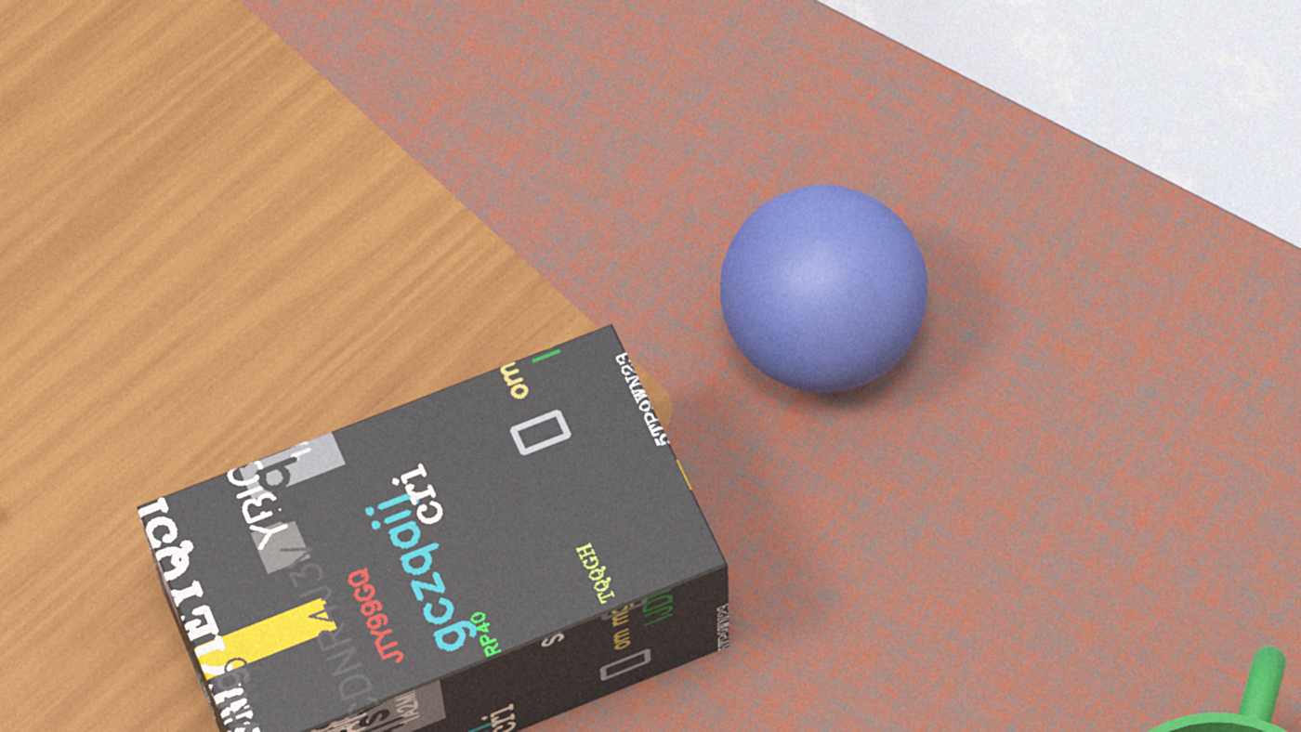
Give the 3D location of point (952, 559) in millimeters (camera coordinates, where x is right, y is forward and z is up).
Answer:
(96, 1310, -62)

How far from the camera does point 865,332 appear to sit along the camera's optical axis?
1.291 m

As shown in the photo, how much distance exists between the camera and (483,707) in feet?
4.128

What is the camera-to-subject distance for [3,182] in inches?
54.41

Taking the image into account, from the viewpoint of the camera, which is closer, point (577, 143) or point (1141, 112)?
point (577, 143)

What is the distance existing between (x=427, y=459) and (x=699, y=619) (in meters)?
0.097

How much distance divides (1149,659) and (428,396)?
0.792 ft

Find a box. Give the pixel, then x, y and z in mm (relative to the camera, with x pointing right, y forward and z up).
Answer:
(448, 559), at (-61, 1245, -59)

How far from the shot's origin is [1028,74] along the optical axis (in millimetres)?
2379

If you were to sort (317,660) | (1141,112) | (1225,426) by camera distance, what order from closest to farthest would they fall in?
(317,660) → (1225,426) → (1141,112)

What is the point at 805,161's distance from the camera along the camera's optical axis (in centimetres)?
137.9

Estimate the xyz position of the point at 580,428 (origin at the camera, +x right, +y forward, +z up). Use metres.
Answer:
(-0.022, 1.264, -0.019)

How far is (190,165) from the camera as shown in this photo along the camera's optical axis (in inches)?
54.47

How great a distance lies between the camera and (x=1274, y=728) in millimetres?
1198

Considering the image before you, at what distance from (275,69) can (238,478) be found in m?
0.196

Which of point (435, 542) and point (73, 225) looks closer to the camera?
point (435, 542)

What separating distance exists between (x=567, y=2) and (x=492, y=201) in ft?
0.269

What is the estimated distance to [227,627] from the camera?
4.055 feet
